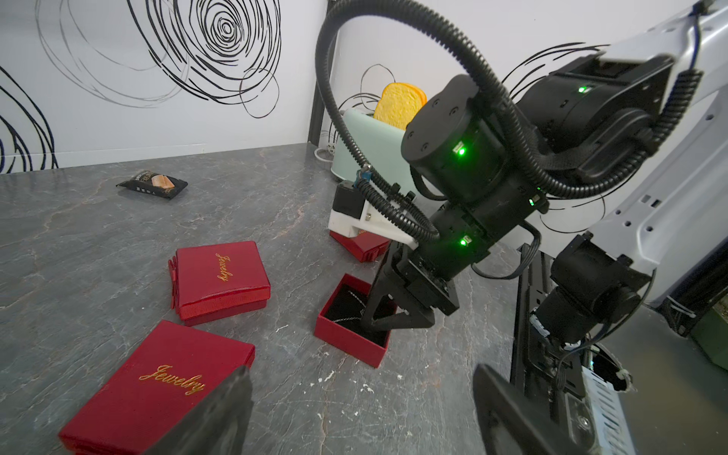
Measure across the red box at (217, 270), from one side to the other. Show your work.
Actual size ≈ 8.3 cm
Opposite edges: (215, 245), (223, 317)
Apparent size = sqrt((223 - 215)^2 + (317 - 245)^2) = 72 px
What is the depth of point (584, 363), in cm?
37.9
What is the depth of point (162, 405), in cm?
17.8
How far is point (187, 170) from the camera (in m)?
0.510
